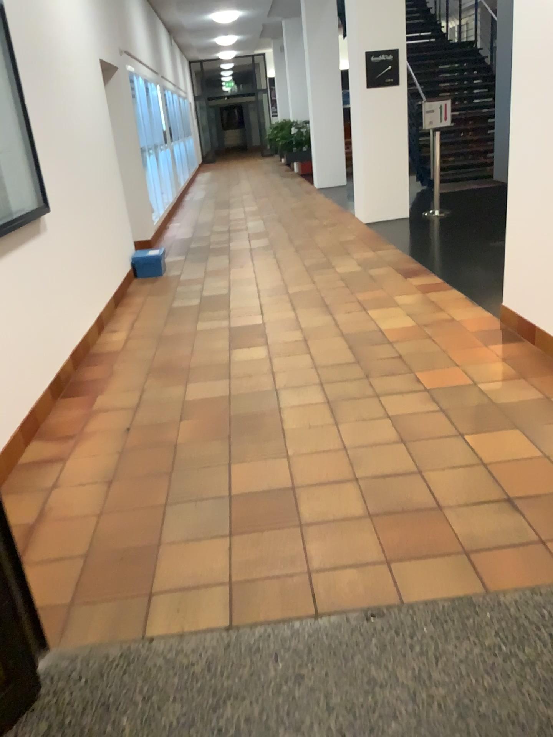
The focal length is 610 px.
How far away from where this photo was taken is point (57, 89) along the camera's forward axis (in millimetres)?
4285

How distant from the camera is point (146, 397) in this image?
11.1ft

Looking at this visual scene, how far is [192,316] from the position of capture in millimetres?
4727

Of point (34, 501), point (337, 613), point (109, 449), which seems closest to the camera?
point (337, 613)

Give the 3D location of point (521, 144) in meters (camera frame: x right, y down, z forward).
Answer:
(1.36, -1.20, 3.38)

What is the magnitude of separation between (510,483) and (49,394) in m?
2.48

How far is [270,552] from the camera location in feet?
6.73

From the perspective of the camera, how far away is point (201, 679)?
1.61m

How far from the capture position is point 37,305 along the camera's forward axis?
335 cm

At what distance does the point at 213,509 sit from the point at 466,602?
3.19 feet

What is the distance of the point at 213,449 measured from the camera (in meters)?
2.78

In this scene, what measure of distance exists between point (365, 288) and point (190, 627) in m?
3.56

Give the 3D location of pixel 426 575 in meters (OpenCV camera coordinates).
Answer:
(0.46, 0.66, 1.88)

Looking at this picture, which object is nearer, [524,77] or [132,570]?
[132,570]

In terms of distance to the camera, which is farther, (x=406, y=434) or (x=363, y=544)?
(x=406, y=434)

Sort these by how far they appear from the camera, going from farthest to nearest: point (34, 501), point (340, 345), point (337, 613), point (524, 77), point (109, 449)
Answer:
point (340, 345), point (524, 77), point (109, 449), point (34, 501), point (337, 613)

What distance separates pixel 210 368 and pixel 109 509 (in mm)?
1425

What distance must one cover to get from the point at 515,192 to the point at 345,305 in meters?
1.46

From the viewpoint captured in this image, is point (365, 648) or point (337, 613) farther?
point (337, 613)

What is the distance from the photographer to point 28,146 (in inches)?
132

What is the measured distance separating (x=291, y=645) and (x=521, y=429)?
4.84 feet

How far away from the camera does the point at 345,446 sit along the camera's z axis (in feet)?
8.77

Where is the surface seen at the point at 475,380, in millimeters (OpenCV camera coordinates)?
(1021, 100, 3131)
